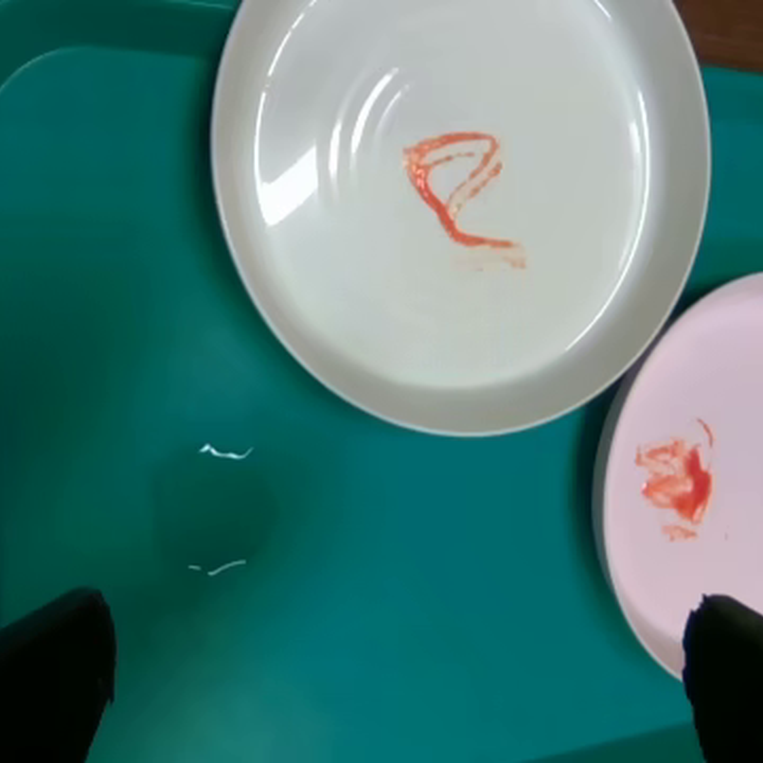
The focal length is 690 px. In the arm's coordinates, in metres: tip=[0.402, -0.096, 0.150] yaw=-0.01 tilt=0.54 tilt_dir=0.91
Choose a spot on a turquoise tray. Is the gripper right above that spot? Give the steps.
Turquoise tray: pixel (405, 632)
Going straight down, the gripper lands at: (245, 462)
Offset right in the picture ≈ 0.061 m
Offset up in the picture ≈ -0.069 m
Picture right, in the arm's axes = (cos(yaw), sin(yaw)) = (cos(-0.01), sin(-0.01)) = (1.000, -0.010)
Picture up, in the arm's axes = (-sin(yaw), cos(yaw)) = (0.010, 1.000)
Move = offset right * picture right + offset up * picture up = 0.061 * (1.000, -0.010) + (-0.069) * (0.010, 1.000) = (0.060, -0.070) m
Target = tip + move = (0.402, -0.096) + (0.060, -0.070) = (0.462, -0.166) m
Distance to move = sqrt(0.060^2 + (-0.070)^2) = 0.092 m
Lined up (within 0.02 m)? 0.092 >= 0.02, so no
